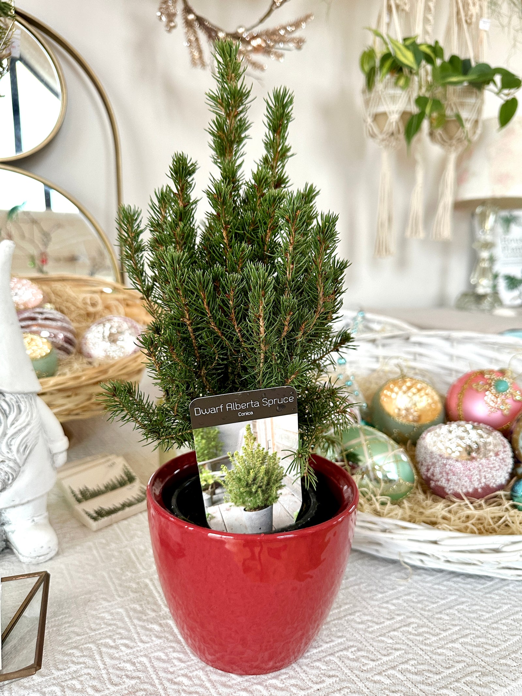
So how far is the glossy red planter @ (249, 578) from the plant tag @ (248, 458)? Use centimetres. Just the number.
6.9
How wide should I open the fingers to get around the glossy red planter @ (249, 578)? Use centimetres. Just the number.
13.5
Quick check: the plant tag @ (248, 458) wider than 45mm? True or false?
true
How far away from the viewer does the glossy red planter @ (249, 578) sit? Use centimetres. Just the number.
38.2
